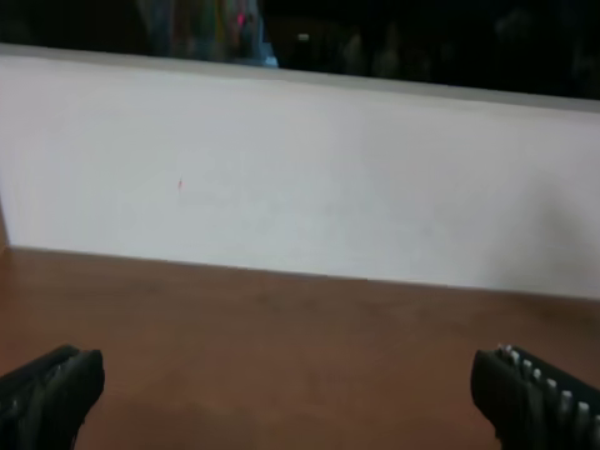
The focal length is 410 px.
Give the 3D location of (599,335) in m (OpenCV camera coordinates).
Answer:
(0.536, 0.198, 0.733)

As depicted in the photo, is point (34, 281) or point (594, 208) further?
point (594, 208)

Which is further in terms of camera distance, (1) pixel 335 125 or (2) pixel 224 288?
(2) pixel 224 288

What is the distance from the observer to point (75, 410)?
88 mm

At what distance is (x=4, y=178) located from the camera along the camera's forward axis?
0.75 meters

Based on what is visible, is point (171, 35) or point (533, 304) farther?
point (533, 304)

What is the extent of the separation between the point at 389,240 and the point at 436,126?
23.0 centimetres

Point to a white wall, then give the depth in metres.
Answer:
(324, 188), 0.759 metres

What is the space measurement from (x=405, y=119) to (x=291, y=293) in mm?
372

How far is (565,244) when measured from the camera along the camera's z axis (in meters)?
0.80

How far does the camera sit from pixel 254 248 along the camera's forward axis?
0.81 meters

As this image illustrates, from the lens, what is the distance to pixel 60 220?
2.593 feet

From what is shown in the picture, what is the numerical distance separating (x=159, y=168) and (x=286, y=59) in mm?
302

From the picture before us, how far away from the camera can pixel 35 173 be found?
74.9 centimetres

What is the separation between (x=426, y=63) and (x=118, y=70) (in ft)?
1.72

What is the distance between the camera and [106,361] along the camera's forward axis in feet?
1.85

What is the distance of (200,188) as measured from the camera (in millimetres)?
761

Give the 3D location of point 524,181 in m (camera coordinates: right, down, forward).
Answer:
(0.411, -0.079, 0.750)
